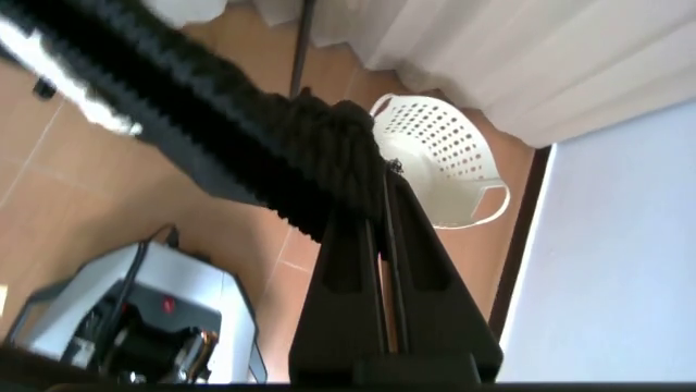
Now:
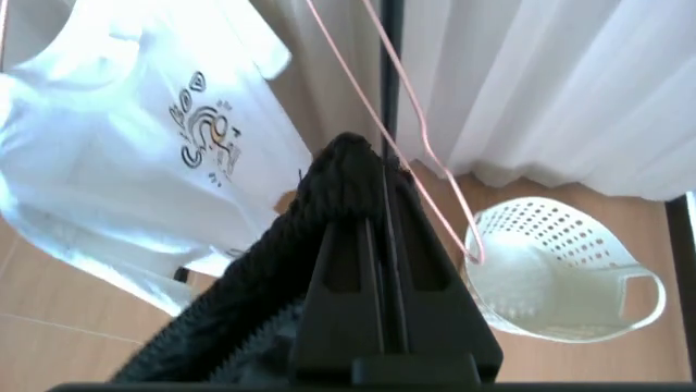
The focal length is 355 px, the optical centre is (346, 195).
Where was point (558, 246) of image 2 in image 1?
[444, 158]
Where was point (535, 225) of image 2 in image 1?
[432, 134]
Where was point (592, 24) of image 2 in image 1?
out of view
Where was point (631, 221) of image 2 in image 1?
[507, 157]
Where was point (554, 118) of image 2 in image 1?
[482, 28]
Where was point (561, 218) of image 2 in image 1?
[456, 129]
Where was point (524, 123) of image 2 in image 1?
[455, 26]
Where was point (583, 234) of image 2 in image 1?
[468, 148]
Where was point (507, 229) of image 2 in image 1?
[408, 132]
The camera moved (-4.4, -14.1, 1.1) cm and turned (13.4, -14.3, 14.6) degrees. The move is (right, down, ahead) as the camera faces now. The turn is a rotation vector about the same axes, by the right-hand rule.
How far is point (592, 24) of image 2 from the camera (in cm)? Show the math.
Match in image 1: out of view, so can't triangulate
Estimated depth ≈ 67.0 cm
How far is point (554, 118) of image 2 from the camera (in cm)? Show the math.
Match in image 1: (482, 28)
Lens distortion: small
Corrected for the turn = (482, 28) rotated by (-13.4, 14.3, -14.6) degrees = (537, 67)
Disparity in y = 67 − 118 = -51 px
Pixels from centre = 67 − 195 = -128 px
Depth = (focal length × move down − pixels from centre × move ahead) ÷ disparity = (355 × (-14.1) − (-128) × 1.1) ÷ (-51) = (-5005.5 − (-140.8)) ÷ (-51) = -4864.7 ÷ (-51) = 95.4 cm
